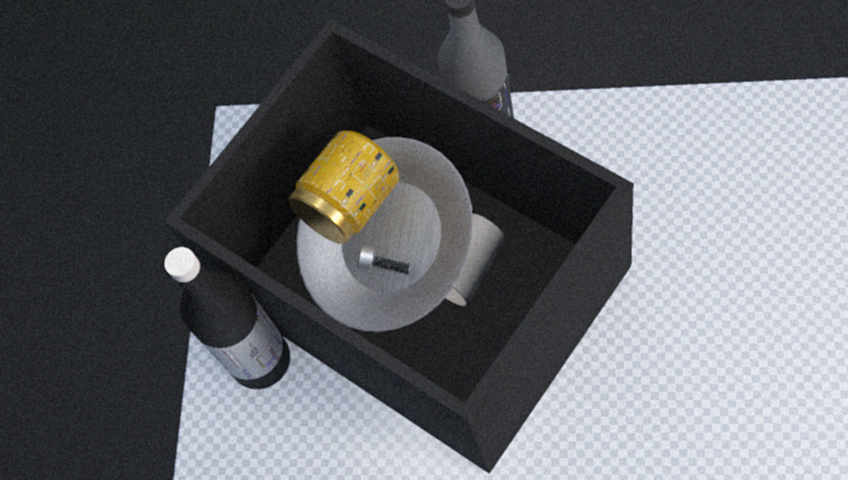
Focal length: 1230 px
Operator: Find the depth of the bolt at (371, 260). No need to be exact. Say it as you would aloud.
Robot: One hundred thirty-seven centimetres.
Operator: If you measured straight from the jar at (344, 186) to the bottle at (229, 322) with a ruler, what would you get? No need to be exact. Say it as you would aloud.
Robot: Nineteen centimetres.
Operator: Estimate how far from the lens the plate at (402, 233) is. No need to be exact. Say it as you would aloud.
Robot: One hundred forty centimetres.
